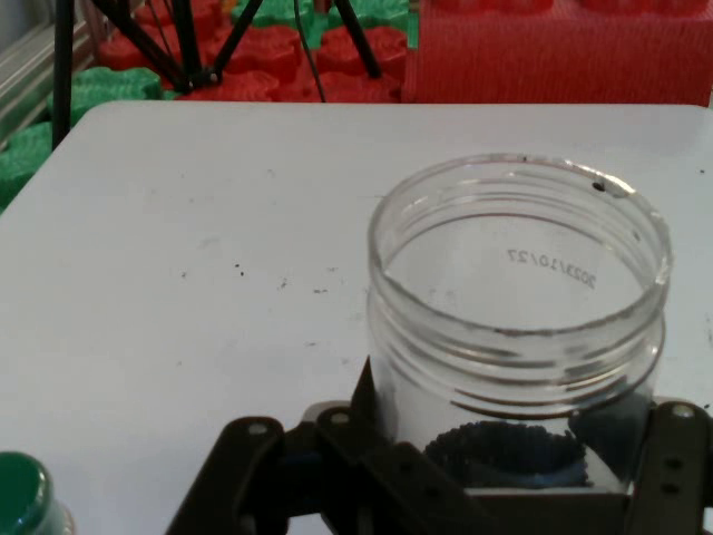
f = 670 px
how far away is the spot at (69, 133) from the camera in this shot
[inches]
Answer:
That's 24.8 in.
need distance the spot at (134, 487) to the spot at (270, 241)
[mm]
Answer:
approx 208 mm
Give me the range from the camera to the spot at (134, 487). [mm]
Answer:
Maybe 332 mm.
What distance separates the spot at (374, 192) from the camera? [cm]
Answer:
That's 53.8 cm.
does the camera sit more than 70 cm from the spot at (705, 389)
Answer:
No
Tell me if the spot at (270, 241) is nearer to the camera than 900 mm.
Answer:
Yes
